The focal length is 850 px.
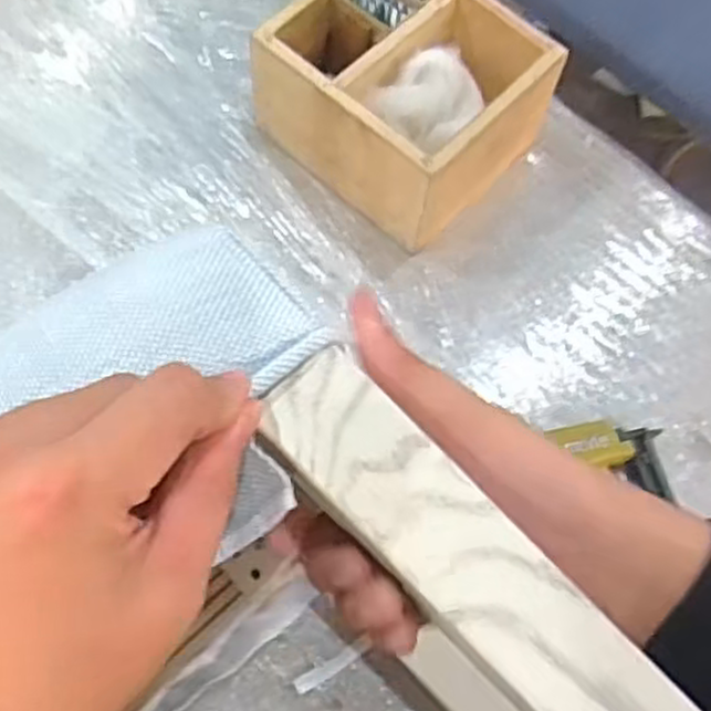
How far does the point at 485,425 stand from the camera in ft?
0.998

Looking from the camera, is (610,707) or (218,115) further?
(218,115)

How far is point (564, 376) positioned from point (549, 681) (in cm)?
57.3

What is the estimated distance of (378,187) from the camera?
80.3cm

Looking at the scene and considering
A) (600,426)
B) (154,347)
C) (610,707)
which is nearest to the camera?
(610,707)

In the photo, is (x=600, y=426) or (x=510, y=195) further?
(x=510, y=195)

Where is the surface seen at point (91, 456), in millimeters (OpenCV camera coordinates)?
(-68, 26, 214)

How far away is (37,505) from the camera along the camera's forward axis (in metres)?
0.205

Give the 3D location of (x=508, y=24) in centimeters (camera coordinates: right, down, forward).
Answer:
(14.3, -31.0, 82.5)

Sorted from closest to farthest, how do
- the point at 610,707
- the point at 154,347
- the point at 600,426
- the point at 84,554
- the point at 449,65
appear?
the point at 84,554, the point at 610,707, the point at 154,347, the point at 600,426, the point at 449,65

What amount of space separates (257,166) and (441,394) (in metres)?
0.617

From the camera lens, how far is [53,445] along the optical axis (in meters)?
0.218

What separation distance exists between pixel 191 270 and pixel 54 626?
14.2cm

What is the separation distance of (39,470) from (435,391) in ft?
0.480

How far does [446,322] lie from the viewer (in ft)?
2.704

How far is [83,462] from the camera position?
21.3cm

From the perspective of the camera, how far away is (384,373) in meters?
0.309

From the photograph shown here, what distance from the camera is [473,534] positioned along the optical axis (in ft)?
0.910

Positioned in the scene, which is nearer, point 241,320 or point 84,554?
point 84,554

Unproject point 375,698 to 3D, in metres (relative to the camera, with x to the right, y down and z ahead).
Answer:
(0.016, 0.280, 0.685)

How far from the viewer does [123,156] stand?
2.886 feet

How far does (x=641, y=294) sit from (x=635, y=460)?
0.181m

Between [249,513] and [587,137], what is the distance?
2.488ft
